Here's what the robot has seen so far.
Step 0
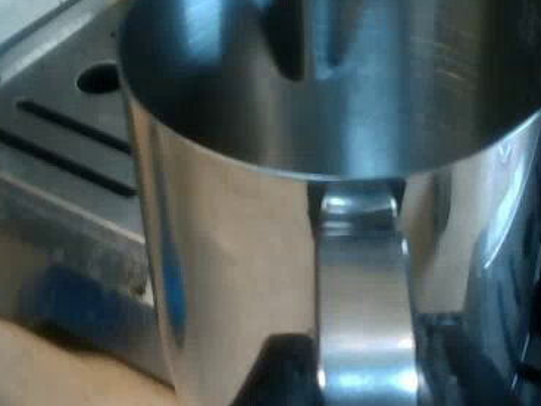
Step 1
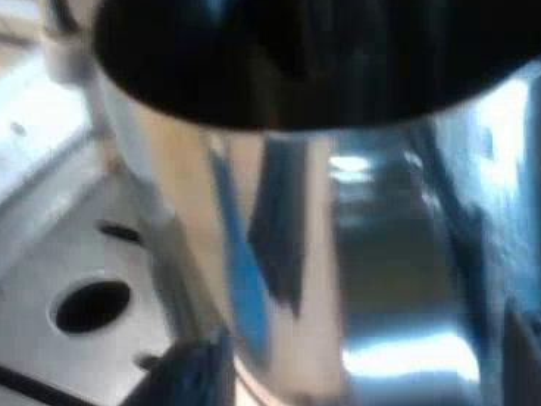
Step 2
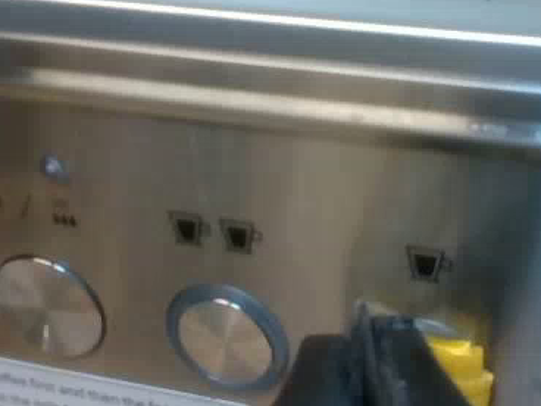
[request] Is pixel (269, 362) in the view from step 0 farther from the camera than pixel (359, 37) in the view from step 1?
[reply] no
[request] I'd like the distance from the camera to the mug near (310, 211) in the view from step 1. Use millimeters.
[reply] 121 mm
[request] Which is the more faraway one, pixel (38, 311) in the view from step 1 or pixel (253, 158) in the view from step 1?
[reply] pixel (38, 311) in the view from step 1
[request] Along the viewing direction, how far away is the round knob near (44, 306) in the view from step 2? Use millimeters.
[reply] 157 mm
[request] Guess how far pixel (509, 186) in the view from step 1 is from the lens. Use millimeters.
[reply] 126 mm
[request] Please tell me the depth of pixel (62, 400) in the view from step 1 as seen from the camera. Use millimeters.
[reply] 204 mm
